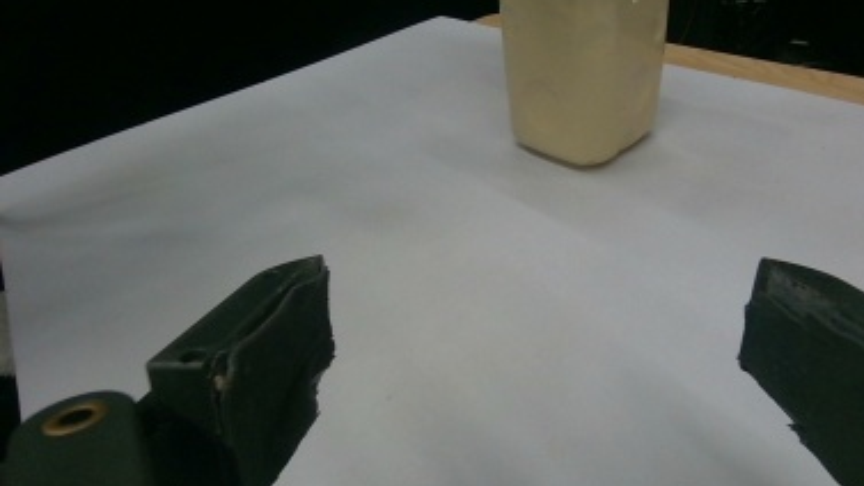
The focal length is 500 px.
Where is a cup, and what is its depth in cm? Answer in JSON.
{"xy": [580, 26], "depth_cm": 26.3}
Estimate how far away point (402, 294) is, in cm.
25.7
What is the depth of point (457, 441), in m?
0.191
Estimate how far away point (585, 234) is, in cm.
27.6
